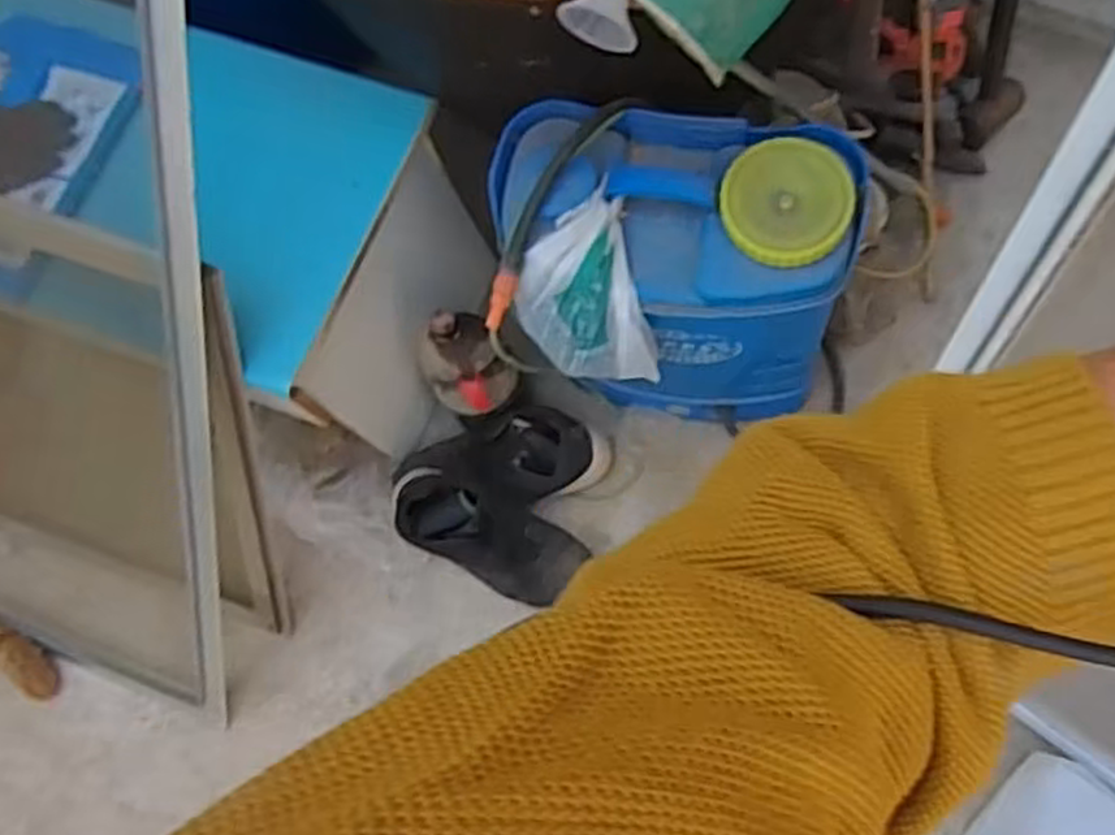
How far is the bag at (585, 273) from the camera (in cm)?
94.7
